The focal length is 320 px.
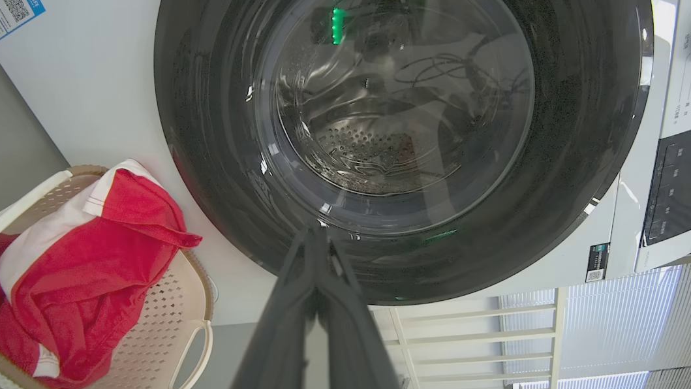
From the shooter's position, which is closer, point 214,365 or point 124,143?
point 124,143

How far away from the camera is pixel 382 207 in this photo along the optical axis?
413 mm

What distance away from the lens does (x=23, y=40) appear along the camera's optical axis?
31.5 cm

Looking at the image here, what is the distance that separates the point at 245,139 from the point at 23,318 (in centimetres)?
26.4

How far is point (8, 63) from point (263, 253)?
38.3 cm

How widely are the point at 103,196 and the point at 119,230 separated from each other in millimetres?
49

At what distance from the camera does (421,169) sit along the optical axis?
1.265 ft

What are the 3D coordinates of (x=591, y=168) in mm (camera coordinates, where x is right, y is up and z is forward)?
(233, 25, 311)

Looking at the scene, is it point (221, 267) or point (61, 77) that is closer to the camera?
point (61, 77)

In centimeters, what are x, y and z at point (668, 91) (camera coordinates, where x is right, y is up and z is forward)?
(30.1, 9.6, 29.8)

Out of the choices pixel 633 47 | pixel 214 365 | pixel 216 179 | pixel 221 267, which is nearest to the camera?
pixel 633 47

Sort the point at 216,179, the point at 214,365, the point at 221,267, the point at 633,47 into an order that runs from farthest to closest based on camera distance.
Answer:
1. the point at 214,365
2. the point at 221,267
3. the point at 216,179
4. the point at 633,47

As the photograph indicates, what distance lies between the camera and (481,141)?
1.147 ft

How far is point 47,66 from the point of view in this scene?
0.330 m

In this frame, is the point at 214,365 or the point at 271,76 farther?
the point at 214,365

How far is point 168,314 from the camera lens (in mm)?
459

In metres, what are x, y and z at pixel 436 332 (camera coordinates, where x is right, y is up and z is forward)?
(0.437, -0.672, 1.609)

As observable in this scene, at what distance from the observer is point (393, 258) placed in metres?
0.392

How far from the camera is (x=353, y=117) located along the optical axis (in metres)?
0.369

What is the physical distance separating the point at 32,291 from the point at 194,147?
20.1cm

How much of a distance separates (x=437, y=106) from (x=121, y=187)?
352mm

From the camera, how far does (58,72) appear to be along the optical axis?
332mm

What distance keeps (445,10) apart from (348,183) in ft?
0.702
